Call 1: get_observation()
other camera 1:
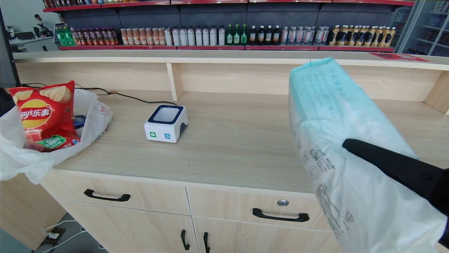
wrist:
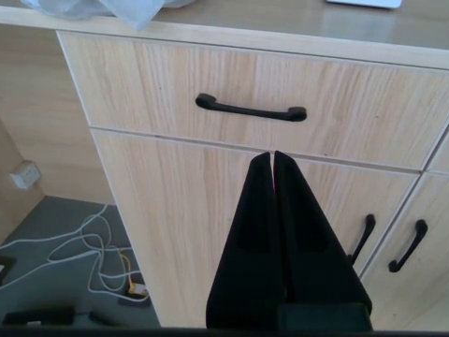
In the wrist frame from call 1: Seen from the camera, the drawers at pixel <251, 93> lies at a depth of thirty-three centimetres.
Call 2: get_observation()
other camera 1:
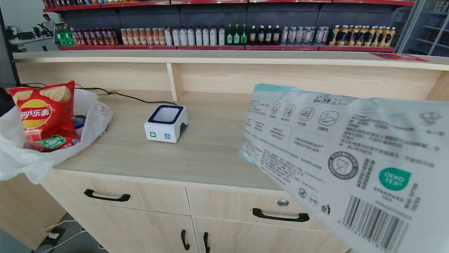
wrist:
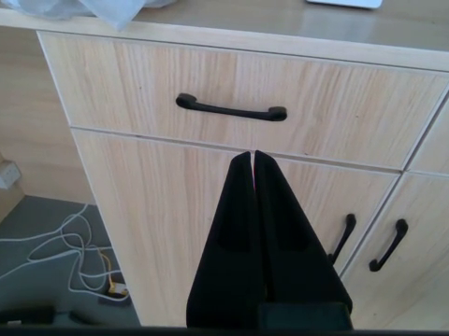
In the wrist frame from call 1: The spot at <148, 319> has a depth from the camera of one hundred three centimetres.
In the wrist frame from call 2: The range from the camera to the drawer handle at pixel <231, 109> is thirty-three centimetres.
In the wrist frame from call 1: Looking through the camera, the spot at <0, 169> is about one hundred nineteen centimetres away.
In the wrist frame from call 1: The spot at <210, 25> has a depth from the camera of twenty-nine centimetres.
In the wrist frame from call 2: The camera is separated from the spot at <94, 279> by one hundred ten centimetres.
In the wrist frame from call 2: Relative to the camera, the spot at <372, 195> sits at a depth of thirty-nine centimetres.
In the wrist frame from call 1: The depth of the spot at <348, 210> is forty-one centimetres.
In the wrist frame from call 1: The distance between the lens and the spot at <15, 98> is one hundred eight centimetres.
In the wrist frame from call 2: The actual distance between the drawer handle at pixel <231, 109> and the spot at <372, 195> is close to twenty-two centimetres.
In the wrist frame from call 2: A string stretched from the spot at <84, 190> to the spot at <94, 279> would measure thirty-seven centimetres.
